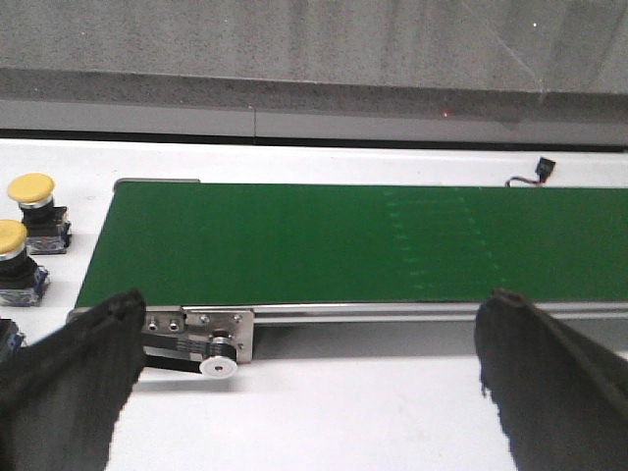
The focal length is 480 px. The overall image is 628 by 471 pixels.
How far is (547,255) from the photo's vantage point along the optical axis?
428 mm

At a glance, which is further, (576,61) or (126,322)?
(576,61)

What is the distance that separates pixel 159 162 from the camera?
0.598 m

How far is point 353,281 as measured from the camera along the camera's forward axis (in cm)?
38.7

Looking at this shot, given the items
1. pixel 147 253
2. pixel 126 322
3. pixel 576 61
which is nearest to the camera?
pixel 126 322

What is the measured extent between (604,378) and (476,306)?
1.080ft

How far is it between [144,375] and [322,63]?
0.434m

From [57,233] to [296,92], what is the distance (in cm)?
31.1

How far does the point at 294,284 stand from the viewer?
0.379 metres

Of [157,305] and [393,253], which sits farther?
[393,253]

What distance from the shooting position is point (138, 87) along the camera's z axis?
1.896ft

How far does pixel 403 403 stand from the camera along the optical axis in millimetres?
386

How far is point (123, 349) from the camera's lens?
92 mm

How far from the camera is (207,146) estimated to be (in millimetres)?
636

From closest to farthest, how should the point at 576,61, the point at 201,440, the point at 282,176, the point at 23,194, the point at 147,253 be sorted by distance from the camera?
the point at 201,440, the point at 147,253, the point at 23,194, the point at 282,176, the point at 576,61

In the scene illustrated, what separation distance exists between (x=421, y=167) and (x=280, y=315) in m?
0.350

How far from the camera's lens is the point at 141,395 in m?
0.371

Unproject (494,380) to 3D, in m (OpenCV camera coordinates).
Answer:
(0.036, 0.034, 0.098)

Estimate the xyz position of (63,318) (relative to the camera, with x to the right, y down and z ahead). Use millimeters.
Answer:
(-217, 90, 418)

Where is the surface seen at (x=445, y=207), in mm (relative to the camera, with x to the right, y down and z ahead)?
(128, -6, 470)

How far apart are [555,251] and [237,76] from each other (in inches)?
15.66

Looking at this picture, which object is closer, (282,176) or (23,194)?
(23,194)

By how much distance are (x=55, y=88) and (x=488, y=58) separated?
1.879 ft
